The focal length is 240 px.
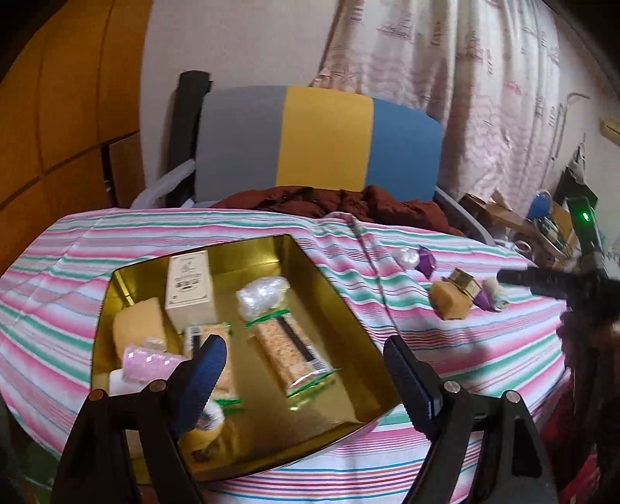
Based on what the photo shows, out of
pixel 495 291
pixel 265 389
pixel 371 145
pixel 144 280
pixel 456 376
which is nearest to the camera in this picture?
pixel 265 389

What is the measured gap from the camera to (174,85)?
856mm

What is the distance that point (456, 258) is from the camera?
479 mm

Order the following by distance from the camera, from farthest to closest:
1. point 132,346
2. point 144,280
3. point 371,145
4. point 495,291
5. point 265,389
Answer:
point 371,145, point 495,291, point 144,280, point 265,389, point 132,346

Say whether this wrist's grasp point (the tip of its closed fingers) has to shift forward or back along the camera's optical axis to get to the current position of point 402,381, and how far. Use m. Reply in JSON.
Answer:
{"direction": "back", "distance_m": 0.045}

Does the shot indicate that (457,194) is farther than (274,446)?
Yes

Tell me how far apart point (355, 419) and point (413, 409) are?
162 mm

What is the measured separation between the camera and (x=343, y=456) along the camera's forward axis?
168 mm

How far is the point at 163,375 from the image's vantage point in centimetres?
17.1

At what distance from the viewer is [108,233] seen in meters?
0.405

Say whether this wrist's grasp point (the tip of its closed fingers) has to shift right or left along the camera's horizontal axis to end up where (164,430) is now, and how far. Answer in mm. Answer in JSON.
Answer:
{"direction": "left", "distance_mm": 40}

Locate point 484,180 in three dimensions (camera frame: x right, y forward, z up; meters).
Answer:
(0.959, 0.935, 0.482)

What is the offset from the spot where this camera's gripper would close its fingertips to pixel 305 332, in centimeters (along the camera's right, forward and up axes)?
(0.1, 14.8, -4.0)

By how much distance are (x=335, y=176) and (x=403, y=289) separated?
0.735 metres

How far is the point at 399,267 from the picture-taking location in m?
0.381

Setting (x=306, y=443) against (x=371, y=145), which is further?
(x=371, y=145)

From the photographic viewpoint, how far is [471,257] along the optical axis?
1.617 feet

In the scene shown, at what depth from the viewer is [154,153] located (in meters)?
1.099

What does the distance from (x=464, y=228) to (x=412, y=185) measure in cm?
31.9

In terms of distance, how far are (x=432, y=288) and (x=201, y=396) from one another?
376 millimetres

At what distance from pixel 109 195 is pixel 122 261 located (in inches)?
35.53

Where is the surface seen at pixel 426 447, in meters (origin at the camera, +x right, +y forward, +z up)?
(0.124, 0.169, -0.180)

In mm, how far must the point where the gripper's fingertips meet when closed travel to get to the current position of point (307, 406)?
127

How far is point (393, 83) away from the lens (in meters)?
0.869

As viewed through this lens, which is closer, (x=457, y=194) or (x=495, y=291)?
(x=495, y=291)

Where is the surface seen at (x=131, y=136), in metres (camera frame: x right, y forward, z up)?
(-0.961, 0.904, 0.745)
